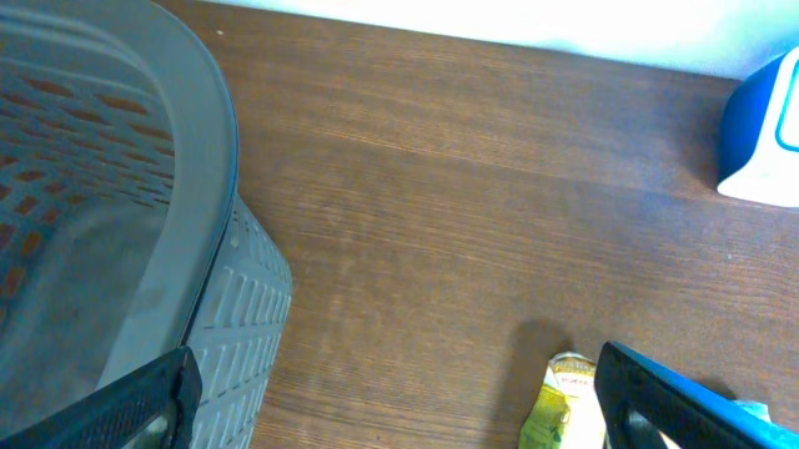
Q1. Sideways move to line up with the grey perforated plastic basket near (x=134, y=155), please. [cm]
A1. 18.2 cm to the left

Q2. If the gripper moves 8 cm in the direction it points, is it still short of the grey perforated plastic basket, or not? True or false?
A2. true

